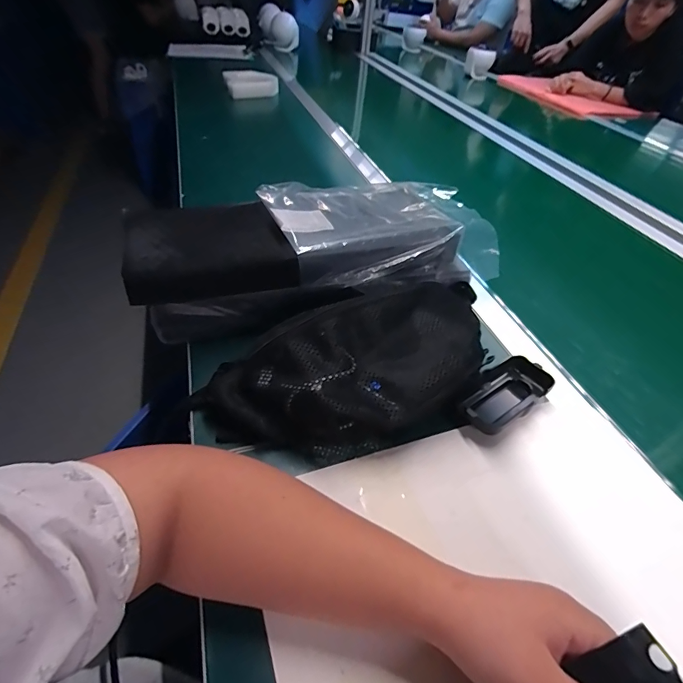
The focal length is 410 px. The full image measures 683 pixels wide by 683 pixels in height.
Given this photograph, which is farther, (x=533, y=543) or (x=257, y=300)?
(x=257, y=300)

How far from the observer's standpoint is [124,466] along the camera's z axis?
0.853 ft

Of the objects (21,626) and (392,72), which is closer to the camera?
(21,626)

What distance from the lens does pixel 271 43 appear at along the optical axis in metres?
1.646

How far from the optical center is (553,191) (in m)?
1.925

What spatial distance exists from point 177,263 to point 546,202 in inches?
79.74

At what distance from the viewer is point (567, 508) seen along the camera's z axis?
34.4 centimetres

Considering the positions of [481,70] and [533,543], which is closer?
[533,543]

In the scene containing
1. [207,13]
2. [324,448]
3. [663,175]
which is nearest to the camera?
[324,448]

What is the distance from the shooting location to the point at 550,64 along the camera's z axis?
179.3cm

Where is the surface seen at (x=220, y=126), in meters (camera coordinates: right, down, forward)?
(-0.355, -0.632, 1.198)

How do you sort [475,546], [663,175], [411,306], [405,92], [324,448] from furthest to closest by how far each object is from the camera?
[405,92] > [663,175] > [411,306] > [324,448] > [475,546]

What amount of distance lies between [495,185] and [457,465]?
2.091 m

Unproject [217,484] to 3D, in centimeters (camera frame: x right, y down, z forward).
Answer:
(-7.8, 9.1, 26.6)

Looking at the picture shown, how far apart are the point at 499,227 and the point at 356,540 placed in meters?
2.181

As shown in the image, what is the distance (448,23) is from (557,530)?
2.565 m

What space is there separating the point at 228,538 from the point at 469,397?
0.829ft

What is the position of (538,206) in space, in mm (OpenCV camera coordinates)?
(975, -667, 2000)

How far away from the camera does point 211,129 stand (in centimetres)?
119.4

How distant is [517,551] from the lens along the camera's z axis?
0.314m

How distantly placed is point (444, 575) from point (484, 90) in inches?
79.37

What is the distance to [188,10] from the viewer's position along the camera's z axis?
1870 millimetres

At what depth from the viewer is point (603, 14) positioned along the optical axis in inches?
65.85
